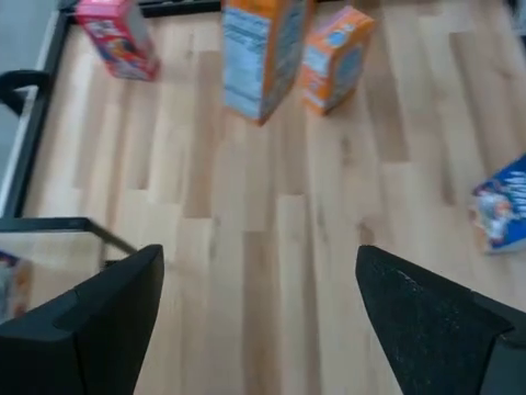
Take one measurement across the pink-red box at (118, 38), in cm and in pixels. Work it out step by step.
Real span ≈ 7.9 cm
Edge pixels: (97, 47), (146, 28)
Span in pixels = √((146 - 97)² + (47 - 28)²) = 53 px
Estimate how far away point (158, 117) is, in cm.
54.5
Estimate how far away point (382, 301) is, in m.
0.091
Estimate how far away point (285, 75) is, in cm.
30.5
